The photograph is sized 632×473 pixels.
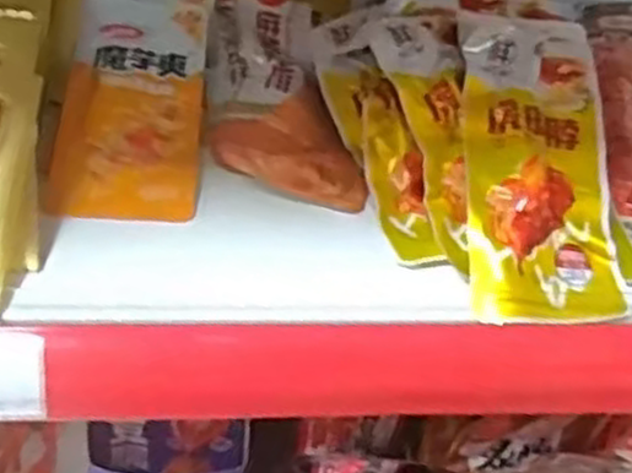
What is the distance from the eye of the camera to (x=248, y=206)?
44.7cm

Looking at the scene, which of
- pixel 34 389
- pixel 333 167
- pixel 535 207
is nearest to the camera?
pixel 34 389

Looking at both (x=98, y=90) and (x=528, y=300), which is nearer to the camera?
(x=528, y=300)

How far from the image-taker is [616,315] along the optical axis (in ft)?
1.37

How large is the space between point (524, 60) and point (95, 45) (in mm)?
222

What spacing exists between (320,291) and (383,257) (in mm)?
38

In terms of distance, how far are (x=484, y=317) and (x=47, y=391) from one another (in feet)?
0.62

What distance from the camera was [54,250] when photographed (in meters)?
0.41

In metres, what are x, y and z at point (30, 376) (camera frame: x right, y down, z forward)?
(-0.117, 0.057, 0.378)

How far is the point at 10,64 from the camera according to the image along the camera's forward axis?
0.41 metres

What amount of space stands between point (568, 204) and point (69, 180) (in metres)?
0.23

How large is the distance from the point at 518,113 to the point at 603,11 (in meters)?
0.19

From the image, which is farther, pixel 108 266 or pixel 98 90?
pixel 98 90

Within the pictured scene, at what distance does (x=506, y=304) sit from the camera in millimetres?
410

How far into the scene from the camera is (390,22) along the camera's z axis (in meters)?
0.46

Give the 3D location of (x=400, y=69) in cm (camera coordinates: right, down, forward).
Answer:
(4.0, -8.0, 44.5)

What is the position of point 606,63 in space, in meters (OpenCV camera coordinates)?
(0.171, -0.102, 0.549)

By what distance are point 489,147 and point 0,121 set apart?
8.62 inches

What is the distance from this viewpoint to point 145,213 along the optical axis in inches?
17.04

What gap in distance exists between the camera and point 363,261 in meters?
0.43

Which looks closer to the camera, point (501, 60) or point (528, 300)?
point (528, 300)

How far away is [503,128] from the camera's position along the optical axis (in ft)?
1.43

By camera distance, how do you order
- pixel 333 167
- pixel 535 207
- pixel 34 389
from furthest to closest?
pixel 333 167 > pixel 535 207 > pixel 34 389
